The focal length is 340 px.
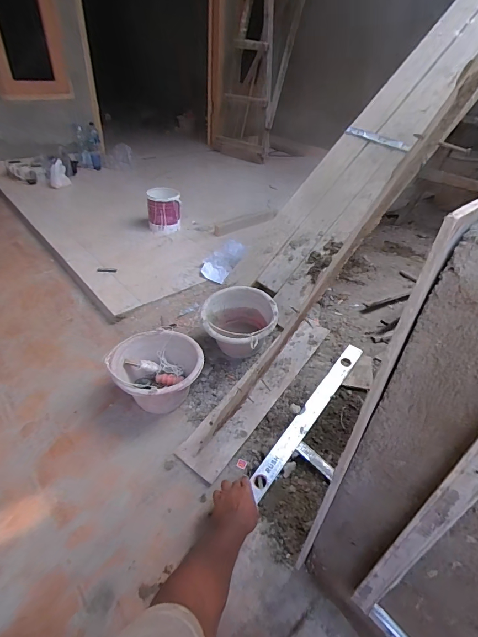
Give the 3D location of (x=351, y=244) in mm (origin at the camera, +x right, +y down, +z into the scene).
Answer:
(413, -270, 1247)

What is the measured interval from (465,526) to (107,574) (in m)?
0.70

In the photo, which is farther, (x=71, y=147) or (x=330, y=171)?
(x=71, y=147)

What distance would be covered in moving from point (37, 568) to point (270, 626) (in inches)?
19.50

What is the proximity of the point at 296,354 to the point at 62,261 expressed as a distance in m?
1.17

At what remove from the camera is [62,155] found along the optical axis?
7.143ft

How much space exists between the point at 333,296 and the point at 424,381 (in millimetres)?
1130

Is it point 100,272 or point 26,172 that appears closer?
point 100,272

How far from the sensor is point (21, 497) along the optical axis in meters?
0.84

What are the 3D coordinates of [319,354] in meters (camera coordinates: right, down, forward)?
(0.272, 0.122, 1.154)

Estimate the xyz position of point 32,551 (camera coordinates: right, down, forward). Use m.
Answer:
(-0.448, 0.506, 0.741)

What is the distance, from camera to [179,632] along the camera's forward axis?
1.091 feet

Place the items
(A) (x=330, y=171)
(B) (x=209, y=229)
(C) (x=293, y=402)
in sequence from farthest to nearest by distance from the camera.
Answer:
1. (B) (x=209, y=229)
2. (A) (x=330, y=171)
3. (C) (x=293, y=402)

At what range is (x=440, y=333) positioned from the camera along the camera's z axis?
1.054 ft

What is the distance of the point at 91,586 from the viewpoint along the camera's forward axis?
0.70 m

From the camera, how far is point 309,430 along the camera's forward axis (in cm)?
94.4

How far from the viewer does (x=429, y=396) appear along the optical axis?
1.165 ft

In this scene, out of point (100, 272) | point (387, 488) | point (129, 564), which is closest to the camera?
point (387, 488)

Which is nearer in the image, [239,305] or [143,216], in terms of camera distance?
[239,305]

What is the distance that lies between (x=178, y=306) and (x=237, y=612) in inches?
38.32

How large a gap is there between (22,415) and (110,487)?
361 millimetres

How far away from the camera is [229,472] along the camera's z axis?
2.905ft

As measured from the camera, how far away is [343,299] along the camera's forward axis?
1446 mm
